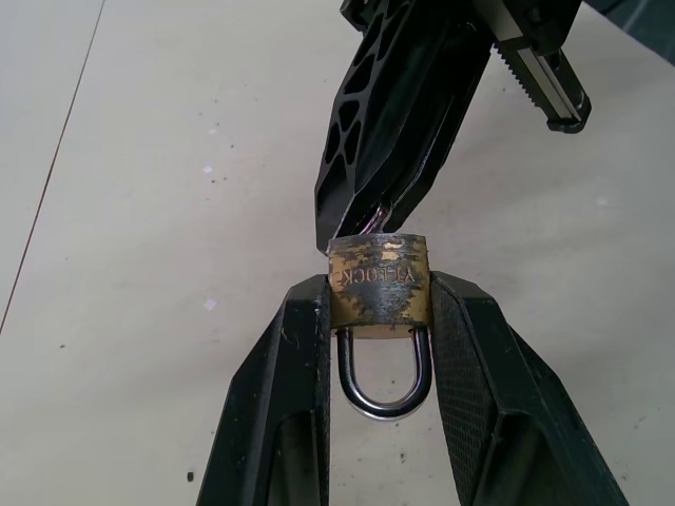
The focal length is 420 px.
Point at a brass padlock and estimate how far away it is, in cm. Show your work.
Position in the image: (378, 271)
Endpoints: (377, 233), (385, 419)
Size in the image = √((385 − 377)² + (419 − 233)²) = 186 px
Actual size ≈ 4.0 cm
Distance = focal length × actual size ÷ size in the image = 420 × 4.0 ÷ 186 = 9.0 cm
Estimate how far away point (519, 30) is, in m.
0.099
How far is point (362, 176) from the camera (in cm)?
10.2
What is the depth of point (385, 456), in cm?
14.3
